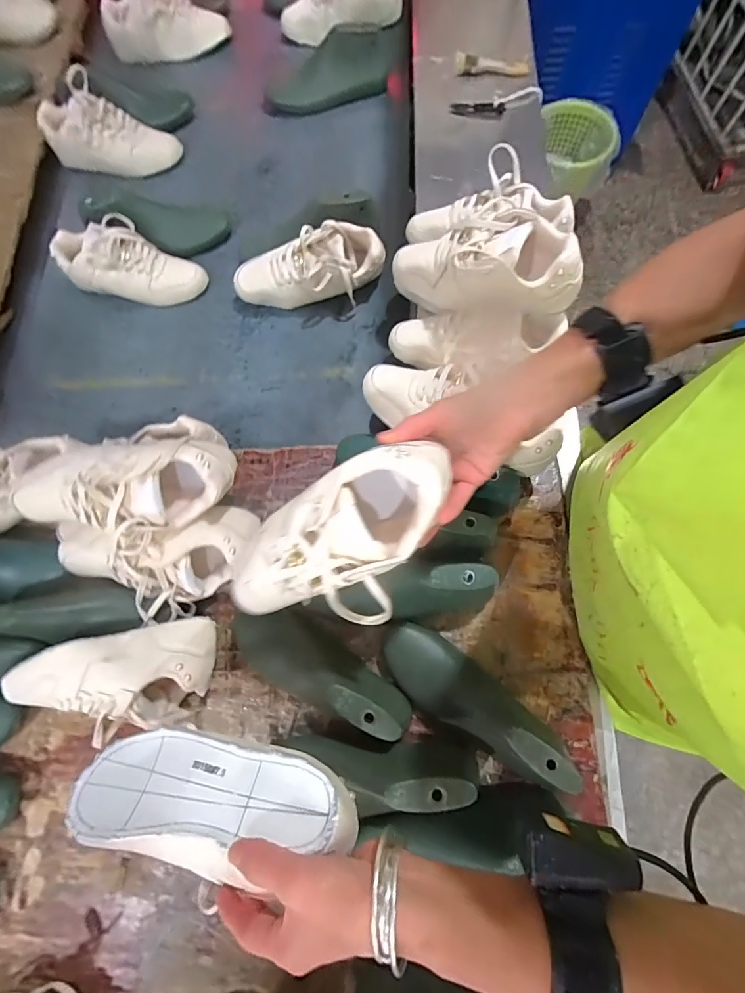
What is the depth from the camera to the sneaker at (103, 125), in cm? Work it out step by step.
Edge pixels: (65, 75), (179, 162)
Actual size parallel to the image plane ≈ 28.2 cm
Apparent size = sqrt((179 - 65)^2 + (162 - 75)^2) = 143 px
Focal length ≈ 420 px
Distance = focal length * actual size / apparent size = 420 * 28.2 / 143 = 82.8 cm
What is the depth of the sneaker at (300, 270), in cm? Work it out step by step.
Edge pixels: (233, 275), (385, 256)
Actual size parallel to the image plane ≈ 25.8 cm
Apparent size = sqrt((385 - 233)^2 + (275 - 256)^2) = 153 px
Distance = focal length * actual size / apparent size = 420 * 25.8 / 153 = 70.8 cm
